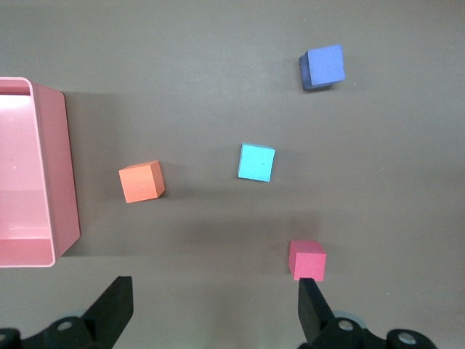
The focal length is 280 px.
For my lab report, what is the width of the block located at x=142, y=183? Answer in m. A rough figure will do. about 0.07 m
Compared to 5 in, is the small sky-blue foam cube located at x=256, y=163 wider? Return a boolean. false
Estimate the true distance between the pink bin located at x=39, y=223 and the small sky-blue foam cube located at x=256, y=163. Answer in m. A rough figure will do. about 0.47 m
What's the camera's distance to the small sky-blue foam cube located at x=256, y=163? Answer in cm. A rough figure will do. about 51 cm
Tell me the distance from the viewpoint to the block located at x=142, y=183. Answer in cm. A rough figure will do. about 51 cm
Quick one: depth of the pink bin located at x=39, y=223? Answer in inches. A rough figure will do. about 23 in
